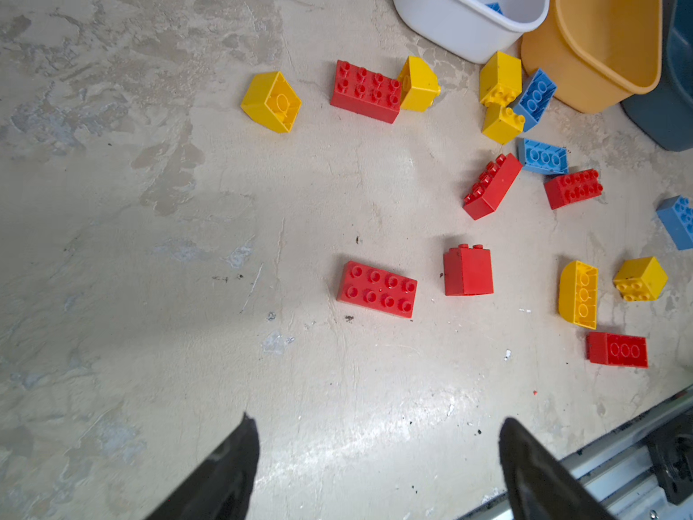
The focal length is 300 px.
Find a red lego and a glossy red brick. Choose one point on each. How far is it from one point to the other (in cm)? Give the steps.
Red lego: pixel (367, 94), depth ≈ 27.8 cm
Glossy red brick: pixel (373, 287), depth ≈ 25.1 cm
Gap across the image ≈ 16.5 cm
Depth gap = 27.8 − 25.1 = 2.7 cm
Total distance = √(gap across the image² + depth gap²) = √(16.5² + 2.7²) = 16.7 cm
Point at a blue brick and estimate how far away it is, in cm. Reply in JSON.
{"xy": [677, 213], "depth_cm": 40.4}
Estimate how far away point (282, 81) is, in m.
0.25
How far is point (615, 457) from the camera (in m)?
0.33
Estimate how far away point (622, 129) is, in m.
0.43
